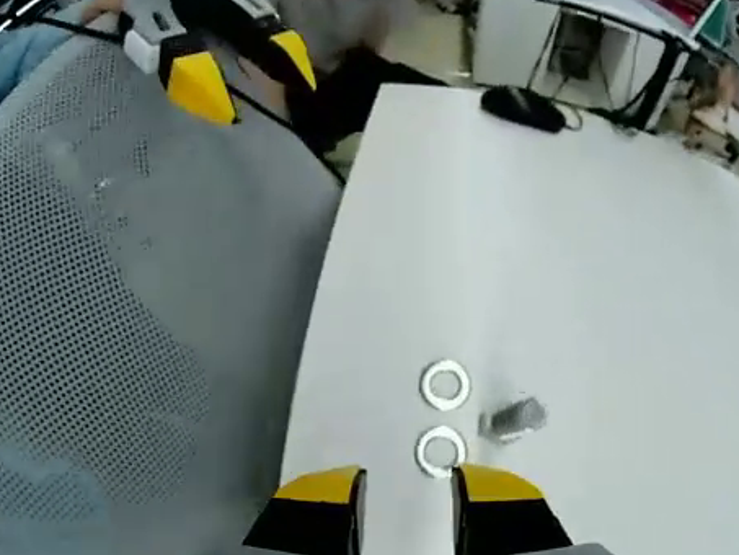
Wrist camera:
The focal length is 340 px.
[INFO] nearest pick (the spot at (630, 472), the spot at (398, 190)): spot at (630, 472)
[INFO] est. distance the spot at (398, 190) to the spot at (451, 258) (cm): 9.4
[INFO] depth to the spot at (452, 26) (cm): 222.3
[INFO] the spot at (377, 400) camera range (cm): 23.3
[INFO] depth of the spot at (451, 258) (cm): 28.8
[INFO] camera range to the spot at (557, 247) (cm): 28.5
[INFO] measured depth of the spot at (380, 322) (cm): 26.4
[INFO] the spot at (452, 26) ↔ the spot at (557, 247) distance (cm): 285.1
